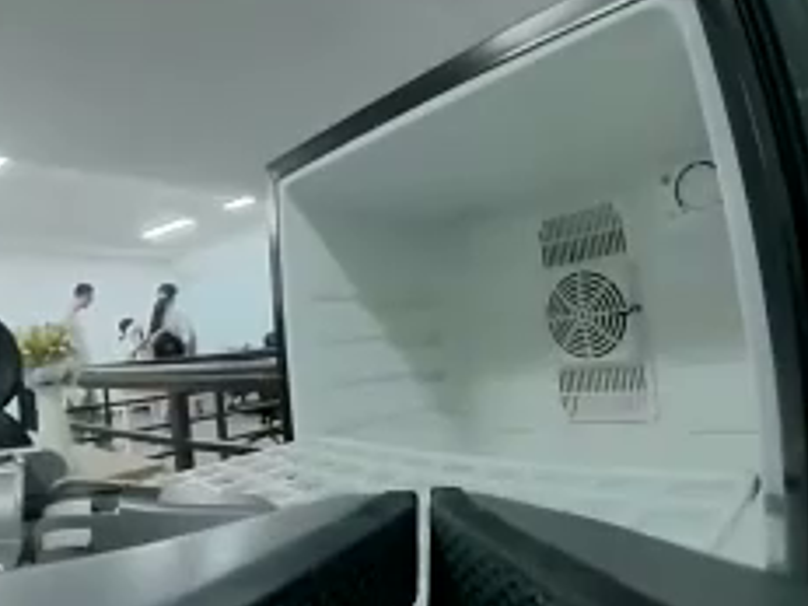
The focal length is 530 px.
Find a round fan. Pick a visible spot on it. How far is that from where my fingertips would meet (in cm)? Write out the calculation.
Where the fingertips would meet: pixel (395, 478), depth ~ 10.7 cm
Round fan: pixel (589, 313), depth ~ 46.6 cm
Forward = object depth - fingertip depth = 46.6 - 10.7 = 35.9 cm
Right of the fingertips ~ 15.3 cm
Down from the fingertips ~ 2.4 cm
Distance = sqrt(forward**2 + right**2 + down**2) = sqrt(35.9**2 + 15.3**2 + 2.4**2) = 39.1 cm
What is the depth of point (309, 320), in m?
0.459
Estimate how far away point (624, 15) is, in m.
0.249
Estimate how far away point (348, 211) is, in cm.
51.1
